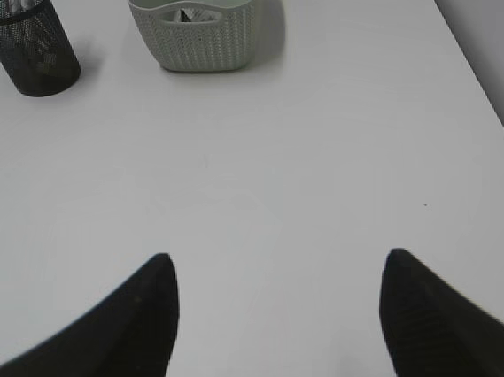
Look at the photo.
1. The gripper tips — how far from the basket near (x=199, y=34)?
Approx. 16.5 in
